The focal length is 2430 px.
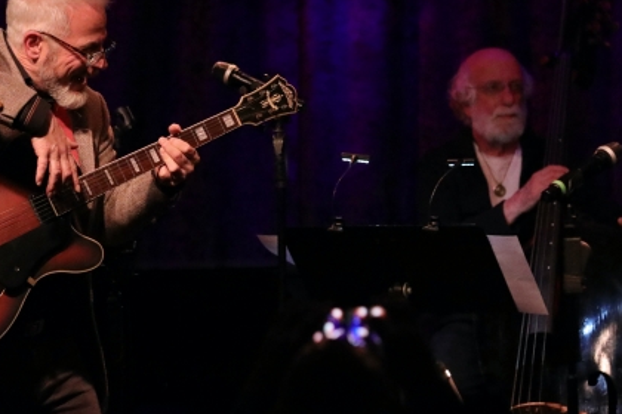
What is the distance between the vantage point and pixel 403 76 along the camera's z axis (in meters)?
11.4

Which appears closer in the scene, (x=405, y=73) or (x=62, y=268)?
(x=62, y=268)

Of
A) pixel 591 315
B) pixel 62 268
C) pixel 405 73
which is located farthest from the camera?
pixel 405 73

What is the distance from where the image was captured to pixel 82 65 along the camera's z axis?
734 cm

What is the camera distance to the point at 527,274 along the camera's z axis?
7.46 meters

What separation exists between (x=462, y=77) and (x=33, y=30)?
12.1 feet

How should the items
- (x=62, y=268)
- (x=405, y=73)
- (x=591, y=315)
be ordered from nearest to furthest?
(x=62, y=268) → (x=591, y=315) → (x=405, y=73)

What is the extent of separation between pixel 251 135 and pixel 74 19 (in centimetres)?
409

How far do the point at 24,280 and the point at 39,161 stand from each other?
1.10ft

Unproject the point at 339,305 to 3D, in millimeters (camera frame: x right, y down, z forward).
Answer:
(92, 315, 7765)

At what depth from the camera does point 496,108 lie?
10.4 meters

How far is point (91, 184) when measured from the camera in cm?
716

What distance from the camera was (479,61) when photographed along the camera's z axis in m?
10.6

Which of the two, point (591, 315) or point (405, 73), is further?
point (405, 73)

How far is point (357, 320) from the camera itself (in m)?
5.64

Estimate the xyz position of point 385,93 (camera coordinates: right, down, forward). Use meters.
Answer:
(0.35, -0.53, 11.38)

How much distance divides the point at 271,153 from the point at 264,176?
124 millimetres

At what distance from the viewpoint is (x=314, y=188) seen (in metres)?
11.2

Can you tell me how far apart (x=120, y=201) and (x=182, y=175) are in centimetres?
28

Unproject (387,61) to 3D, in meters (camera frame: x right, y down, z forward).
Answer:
(0.36, -0.68, 11.37)

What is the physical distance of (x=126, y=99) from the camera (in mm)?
11178

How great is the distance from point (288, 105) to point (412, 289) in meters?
0.73
